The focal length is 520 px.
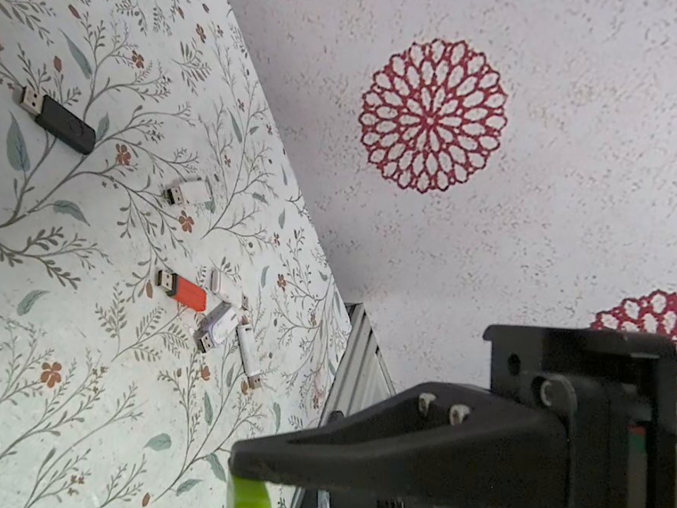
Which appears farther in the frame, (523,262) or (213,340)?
(523,262)

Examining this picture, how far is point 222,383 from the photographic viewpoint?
0.414 metres

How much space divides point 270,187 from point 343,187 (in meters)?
0.176

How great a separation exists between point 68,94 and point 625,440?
354mm

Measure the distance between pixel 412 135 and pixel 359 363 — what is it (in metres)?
0.295

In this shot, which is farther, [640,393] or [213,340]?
[213,340]

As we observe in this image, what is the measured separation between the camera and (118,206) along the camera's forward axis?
13.90 inches

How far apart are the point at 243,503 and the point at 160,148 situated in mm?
369

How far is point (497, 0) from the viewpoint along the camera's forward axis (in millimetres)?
635

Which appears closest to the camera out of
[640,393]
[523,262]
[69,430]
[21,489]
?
[640,393]

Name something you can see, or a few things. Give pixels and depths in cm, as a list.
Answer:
- red drive [184, 290]: 39.0 cm

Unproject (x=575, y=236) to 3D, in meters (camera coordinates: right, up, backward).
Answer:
(0.295, 0.018, -0.725)

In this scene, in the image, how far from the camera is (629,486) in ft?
0.445

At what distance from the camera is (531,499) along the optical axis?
0.436ft

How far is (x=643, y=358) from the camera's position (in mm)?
143

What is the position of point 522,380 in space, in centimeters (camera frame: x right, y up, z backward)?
(5.1, -3.5, -15.8)

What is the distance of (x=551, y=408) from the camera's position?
0.469 feet

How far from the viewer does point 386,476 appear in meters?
0.137
